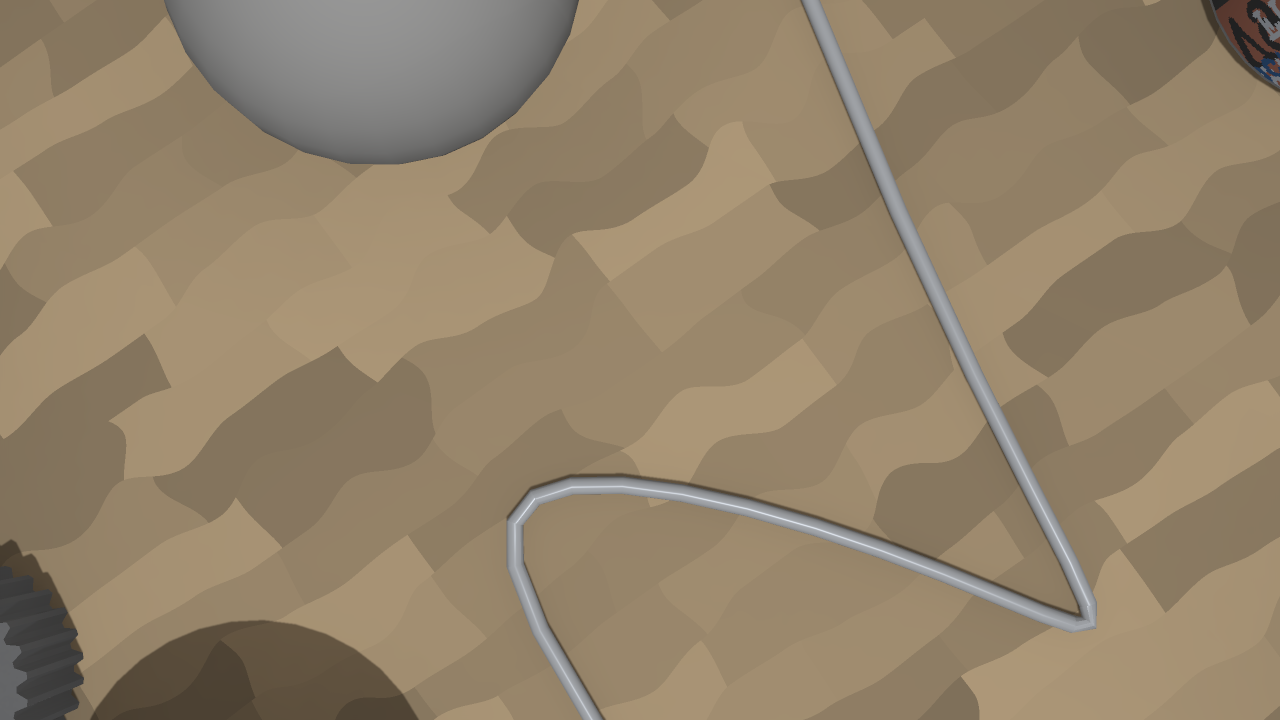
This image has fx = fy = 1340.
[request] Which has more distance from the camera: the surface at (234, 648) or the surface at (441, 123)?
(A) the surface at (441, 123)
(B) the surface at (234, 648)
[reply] (B)
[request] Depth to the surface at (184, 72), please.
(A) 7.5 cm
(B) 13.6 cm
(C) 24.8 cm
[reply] (C)
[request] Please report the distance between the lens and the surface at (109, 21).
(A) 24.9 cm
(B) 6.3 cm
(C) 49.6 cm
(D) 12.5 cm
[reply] (A)
